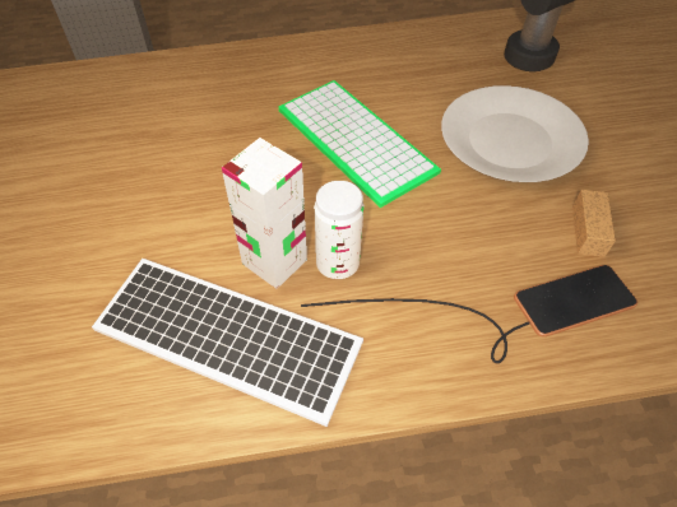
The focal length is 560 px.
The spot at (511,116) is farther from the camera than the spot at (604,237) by twenty-one centimetres.
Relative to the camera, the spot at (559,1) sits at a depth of one hundred two centimetres.
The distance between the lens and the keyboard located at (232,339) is seventy-five centimetres.
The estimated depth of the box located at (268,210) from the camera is sixty-eight centimetres.
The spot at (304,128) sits one hundred one centimetres from the camera.
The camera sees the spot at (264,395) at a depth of seventy centimetres.
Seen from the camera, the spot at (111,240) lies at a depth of eighty-seven centimetres.
